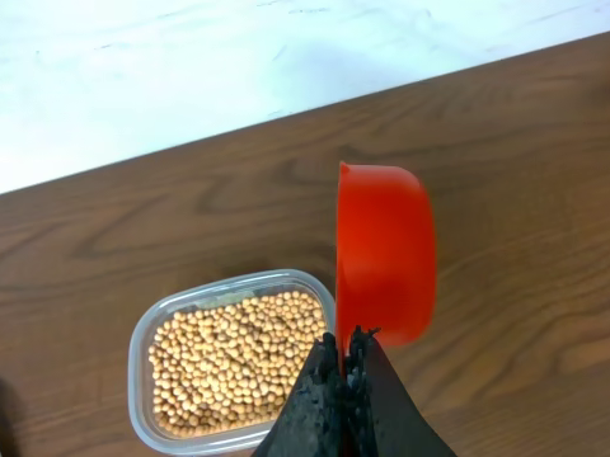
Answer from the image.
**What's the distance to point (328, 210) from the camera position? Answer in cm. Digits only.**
43.3

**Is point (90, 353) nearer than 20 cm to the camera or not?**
no

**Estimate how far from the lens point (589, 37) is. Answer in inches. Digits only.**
19.6

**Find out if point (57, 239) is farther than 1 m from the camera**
no

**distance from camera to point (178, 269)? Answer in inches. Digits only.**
16.8

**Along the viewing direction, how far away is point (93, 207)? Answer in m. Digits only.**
0.474

